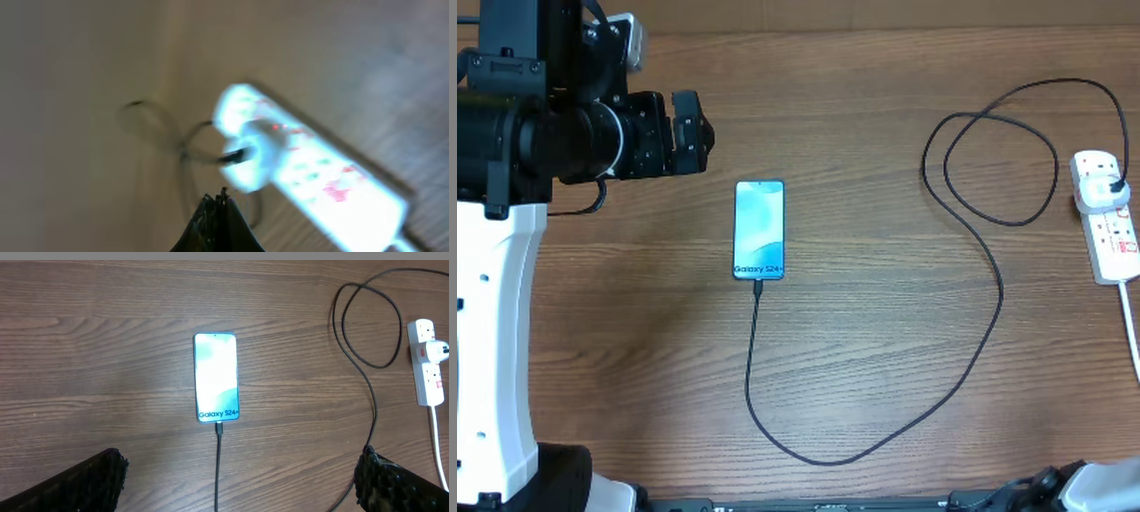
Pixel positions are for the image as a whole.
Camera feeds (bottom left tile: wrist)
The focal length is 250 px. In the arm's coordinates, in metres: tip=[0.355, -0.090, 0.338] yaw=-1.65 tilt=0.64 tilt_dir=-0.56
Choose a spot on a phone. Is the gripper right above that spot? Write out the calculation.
Phone: pixel (217, 376)
Where the gripper would land: (177, 414)
Offset right in the image ≈ 0.066 m
Offset up in the image ≈ 0.065 m
Image right, in the arm's axes = (cos(yaw), sin(yaw)) = (cos(-1.65), sin(-1.65)) = (-0.079, -0.997)
Image up, in the arm's axes = (-sin(yaw), cos(yaw)) = (0.997, -0.079)
Move = offset right × image right + offset up × image up = 0.066 × (-0.079, -0.997) + 0.065 × (0.997, -0.079) = (0.060, -0.071) m
New position = tip + move = (0.355, -0.090) + (0.060, -0.071) = (0.415, -0.161) m
Distance to move = √(0.060² + (-0.071)²) = 0.093 m
Lined up (within 0.02 m)? 0.093 ≥ 0.02, so no
